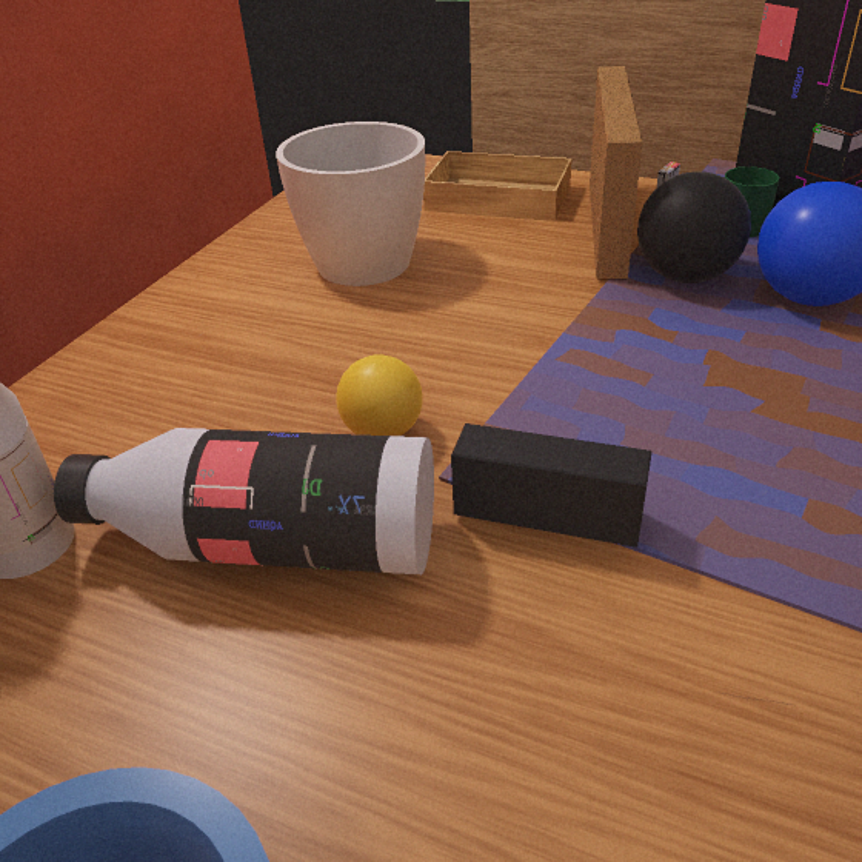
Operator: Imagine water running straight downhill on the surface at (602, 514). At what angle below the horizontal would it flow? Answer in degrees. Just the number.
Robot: 90
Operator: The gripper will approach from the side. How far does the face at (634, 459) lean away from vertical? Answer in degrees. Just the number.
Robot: 90
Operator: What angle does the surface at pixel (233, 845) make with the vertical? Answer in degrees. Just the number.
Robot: 90
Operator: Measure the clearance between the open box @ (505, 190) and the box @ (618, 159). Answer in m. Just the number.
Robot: 0.015
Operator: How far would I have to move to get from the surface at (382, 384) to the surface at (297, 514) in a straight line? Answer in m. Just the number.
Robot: 0.095
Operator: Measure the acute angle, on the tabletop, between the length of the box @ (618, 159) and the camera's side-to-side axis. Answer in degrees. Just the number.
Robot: 83
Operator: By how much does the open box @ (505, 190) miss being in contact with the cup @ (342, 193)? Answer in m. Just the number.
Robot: 0.054
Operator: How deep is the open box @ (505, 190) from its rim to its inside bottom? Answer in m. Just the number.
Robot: 0.022
